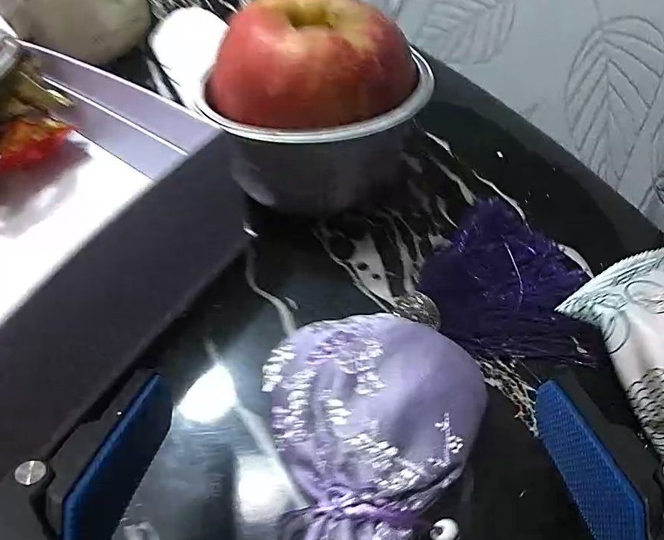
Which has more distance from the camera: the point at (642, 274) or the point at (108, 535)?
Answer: the point at (642, 274)
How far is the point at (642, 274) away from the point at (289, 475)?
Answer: around 14.2 cm
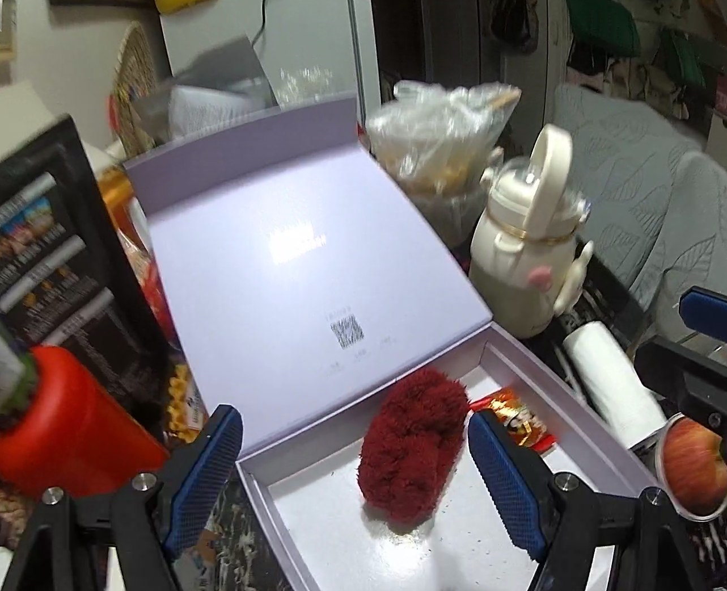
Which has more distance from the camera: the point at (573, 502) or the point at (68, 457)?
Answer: the point at (68, 457)
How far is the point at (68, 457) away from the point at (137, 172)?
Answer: around 22.3 cm
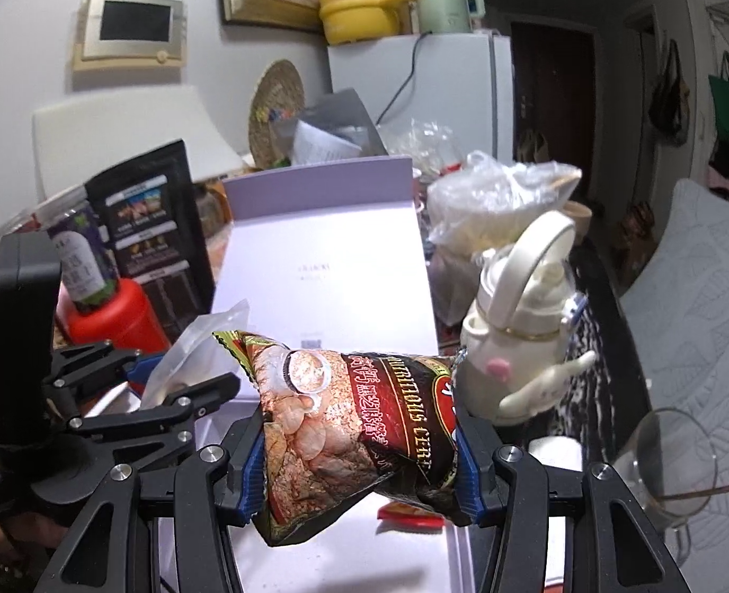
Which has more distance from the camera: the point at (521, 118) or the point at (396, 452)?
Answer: the point at (521, 118)
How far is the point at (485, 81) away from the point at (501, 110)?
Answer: around 8.6 cm
